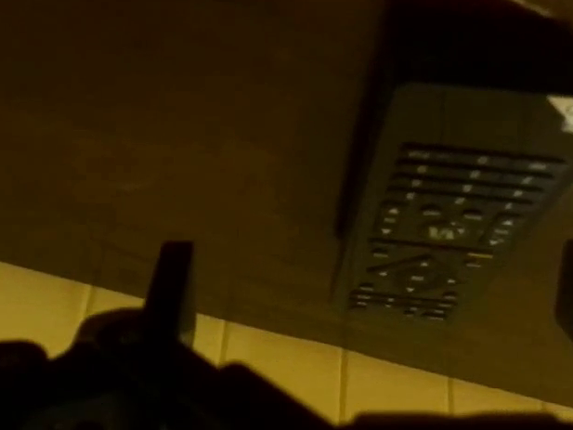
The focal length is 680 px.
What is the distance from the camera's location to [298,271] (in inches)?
12.64

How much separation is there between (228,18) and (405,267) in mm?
111

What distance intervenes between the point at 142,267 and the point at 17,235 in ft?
0.198

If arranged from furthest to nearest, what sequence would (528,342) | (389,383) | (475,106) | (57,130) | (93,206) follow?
(389,383)
(528,342)
(93,206)
(57,130)
(475,106)

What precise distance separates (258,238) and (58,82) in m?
0.115

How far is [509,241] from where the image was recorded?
0.709ft

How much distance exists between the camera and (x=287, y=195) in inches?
10.06

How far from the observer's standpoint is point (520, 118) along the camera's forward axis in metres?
0.160

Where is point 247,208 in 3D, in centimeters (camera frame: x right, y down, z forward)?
(-1.6, -0.3, 26.8)

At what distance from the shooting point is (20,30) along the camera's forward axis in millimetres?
186

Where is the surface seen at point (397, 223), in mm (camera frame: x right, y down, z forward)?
(34, 2, 212)

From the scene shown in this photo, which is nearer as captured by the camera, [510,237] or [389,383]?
[510,237]

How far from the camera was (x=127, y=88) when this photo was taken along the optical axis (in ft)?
0.674

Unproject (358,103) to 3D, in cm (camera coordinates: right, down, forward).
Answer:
(2.1, -3.3, 20.2)

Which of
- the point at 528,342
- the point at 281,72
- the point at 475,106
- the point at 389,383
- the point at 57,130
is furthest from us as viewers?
the point at 389,383

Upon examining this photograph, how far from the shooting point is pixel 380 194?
19.8 centimetres

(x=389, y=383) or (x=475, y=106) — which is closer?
(x=475, y=106)

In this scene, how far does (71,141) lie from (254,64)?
3.25 inches

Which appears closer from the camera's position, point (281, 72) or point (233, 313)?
point (281, 72)

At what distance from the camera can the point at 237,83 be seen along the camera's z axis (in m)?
0.199

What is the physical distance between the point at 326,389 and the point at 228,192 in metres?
0.208

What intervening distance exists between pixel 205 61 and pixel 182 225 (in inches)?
4.27

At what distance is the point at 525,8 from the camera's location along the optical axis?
0.163 metres
